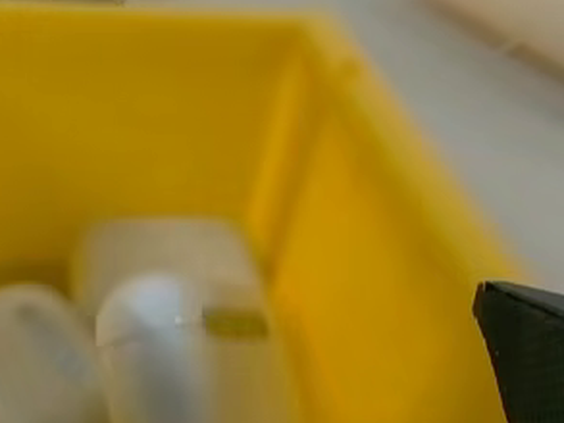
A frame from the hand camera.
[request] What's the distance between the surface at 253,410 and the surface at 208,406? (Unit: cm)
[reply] 1.2 cm
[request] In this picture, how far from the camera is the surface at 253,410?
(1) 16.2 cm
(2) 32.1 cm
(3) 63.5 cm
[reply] 1
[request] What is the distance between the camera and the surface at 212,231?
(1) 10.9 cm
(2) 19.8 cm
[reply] 2
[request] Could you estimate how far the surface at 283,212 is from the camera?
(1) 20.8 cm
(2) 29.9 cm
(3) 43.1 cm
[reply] 1
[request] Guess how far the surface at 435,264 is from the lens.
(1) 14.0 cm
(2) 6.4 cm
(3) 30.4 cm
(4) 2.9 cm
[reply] 1
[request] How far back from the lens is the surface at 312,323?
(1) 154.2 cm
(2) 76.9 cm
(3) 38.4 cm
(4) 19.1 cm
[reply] 4
